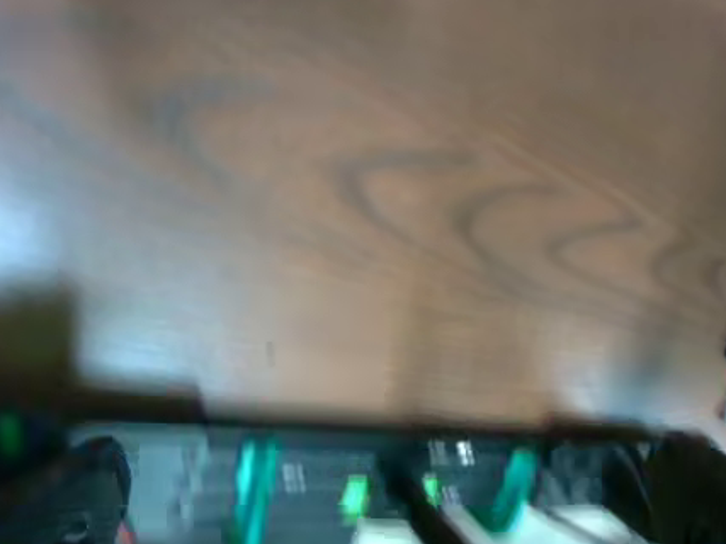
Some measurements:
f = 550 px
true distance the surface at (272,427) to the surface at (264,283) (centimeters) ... 10.1
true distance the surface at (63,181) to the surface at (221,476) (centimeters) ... 18.7
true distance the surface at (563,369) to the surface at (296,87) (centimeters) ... 33.6
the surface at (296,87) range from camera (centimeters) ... 31.7
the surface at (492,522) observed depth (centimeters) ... 45.1
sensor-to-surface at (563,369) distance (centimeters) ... 48.6
